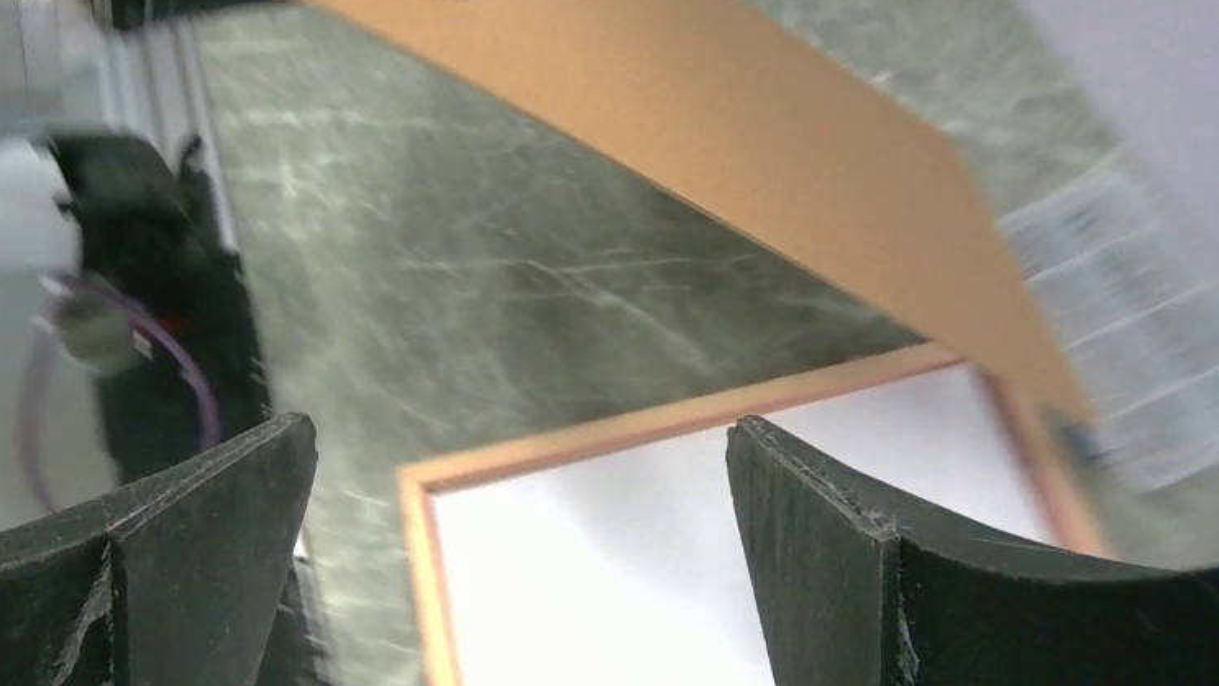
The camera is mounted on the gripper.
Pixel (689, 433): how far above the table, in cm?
0.0cm.

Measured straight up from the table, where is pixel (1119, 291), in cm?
4.0cm.

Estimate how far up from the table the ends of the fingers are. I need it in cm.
35.8cm.

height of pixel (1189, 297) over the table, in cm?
4.0cm.

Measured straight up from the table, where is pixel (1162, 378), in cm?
4.0cm.

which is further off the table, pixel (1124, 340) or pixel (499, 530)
Pixel (1124, 340).

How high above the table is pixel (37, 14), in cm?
34.9cm.

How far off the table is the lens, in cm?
50.4cm.

